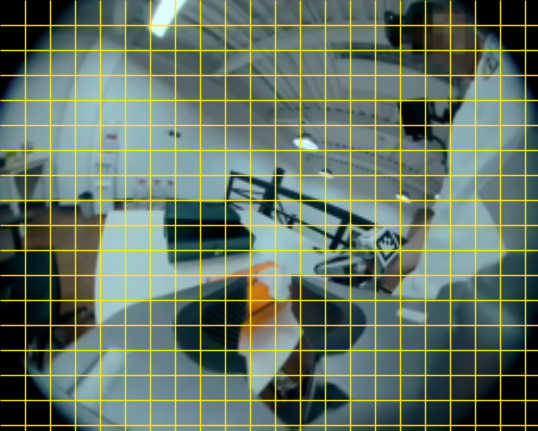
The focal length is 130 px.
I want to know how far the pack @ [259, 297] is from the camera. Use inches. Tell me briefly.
6.2in, roughly.

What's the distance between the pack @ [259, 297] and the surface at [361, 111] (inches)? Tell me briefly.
Straight line: 113.2in.

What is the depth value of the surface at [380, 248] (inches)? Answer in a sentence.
The depth is 8.3in.

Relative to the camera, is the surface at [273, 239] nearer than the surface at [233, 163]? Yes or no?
Yes.

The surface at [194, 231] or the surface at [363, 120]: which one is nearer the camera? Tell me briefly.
Should be the surface at [194, 231].

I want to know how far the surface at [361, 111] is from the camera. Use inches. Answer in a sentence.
I'd estimate 60.7in.

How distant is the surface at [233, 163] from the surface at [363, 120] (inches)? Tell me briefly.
Just about 104.7in.

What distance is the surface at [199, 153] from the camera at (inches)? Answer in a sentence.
It's roughly 79.0in from the lens.

